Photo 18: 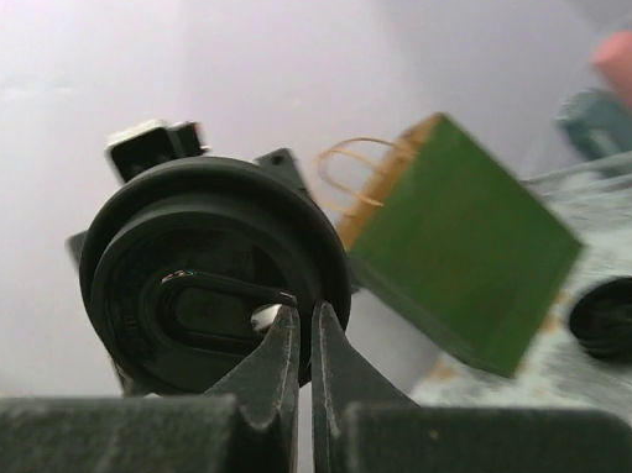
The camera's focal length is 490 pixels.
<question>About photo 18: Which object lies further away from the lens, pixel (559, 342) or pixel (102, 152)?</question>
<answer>pixel (102, 152)</answer>
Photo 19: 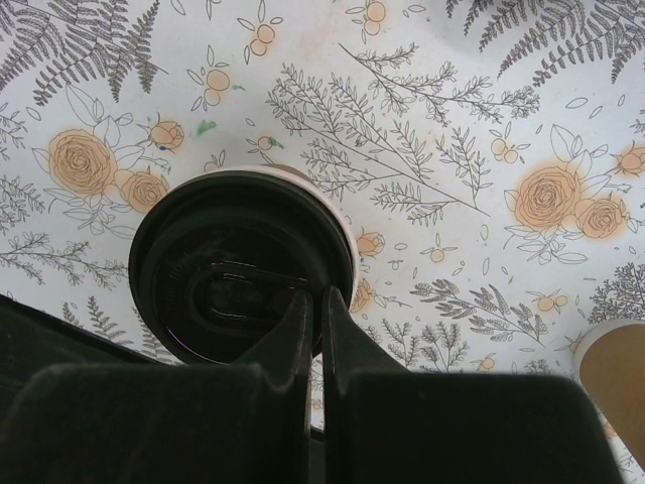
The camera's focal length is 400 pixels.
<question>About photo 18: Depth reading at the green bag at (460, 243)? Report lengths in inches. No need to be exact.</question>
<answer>23</answer>
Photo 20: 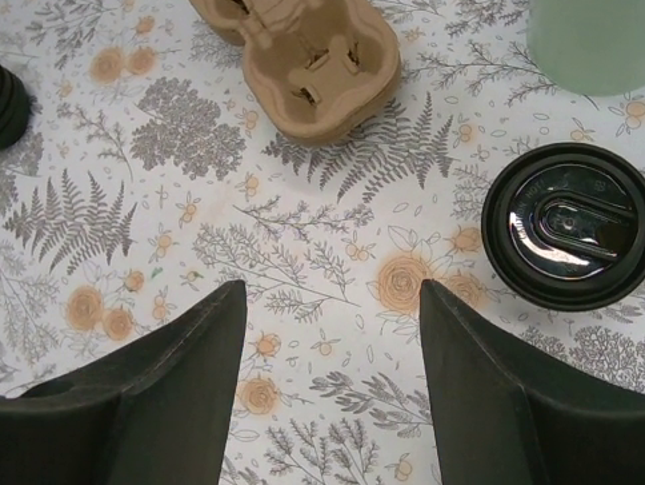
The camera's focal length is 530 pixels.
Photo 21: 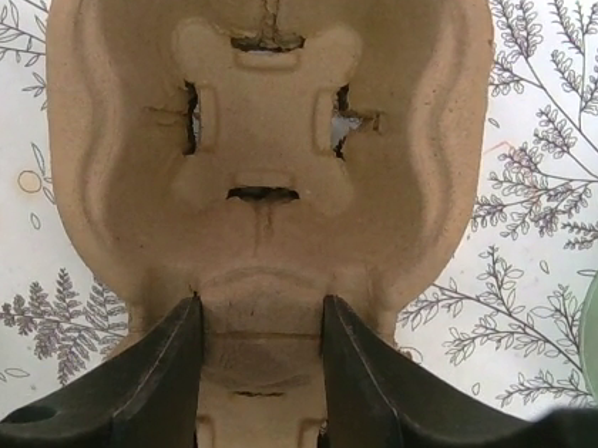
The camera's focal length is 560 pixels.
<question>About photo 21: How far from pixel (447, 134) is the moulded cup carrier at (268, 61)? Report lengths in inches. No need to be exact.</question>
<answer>2</answer>
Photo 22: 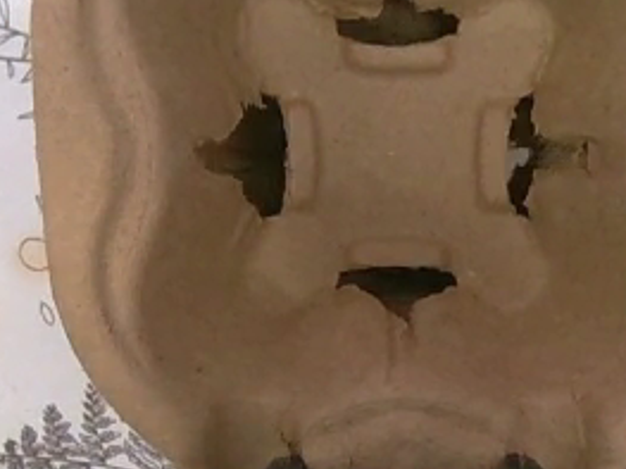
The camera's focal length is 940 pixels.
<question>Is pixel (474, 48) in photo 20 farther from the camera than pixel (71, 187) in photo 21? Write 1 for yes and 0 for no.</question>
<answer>1</answer>
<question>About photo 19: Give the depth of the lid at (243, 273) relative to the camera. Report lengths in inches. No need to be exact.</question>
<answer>6</answer>
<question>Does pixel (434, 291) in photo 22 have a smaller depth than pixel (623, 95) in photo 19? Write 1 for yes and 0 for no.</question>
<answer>1</answer>
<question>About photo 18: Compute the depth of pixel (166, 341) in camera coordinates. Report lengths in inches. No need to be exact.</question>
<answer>6</answer>
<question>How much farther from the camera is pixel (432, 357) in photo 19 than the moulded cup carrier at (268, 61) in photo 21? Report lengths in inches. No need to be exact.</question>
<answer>5</answer>
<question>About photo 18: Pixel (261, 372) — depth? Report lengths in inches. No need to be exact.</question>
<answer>4</answer>
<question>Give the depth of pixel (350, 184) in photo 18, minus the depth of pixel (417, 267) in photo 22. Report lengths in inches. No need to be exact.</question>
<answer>22</answer>
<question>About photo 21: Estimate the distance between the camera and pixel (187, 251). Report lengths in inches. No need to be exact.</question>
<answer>6</answer>
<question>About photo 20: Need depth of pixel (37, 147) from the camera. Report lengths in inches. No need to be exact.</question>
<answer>21</answer>
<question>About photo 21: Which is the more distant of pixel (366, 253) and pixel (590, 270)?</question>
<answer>pixel (590, 270)</answer>
